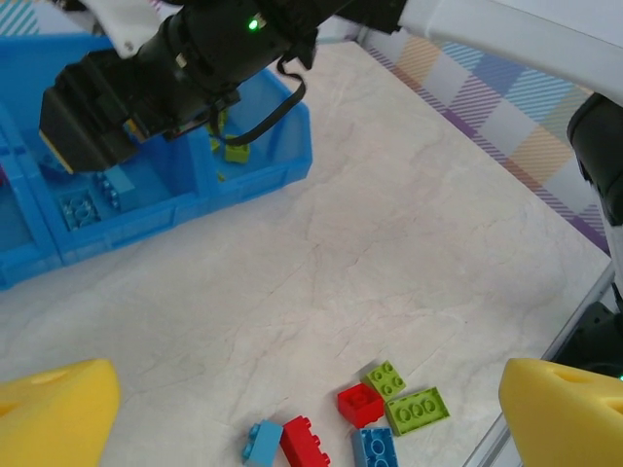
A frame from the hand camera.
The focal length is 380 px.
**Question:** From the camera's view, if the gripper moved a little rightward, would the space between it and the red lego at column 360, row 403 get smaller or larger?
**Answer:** Smaller.

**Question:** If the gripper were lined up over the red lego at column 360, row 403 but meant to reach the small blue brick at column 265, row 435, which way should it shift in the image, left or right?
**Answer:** Left.

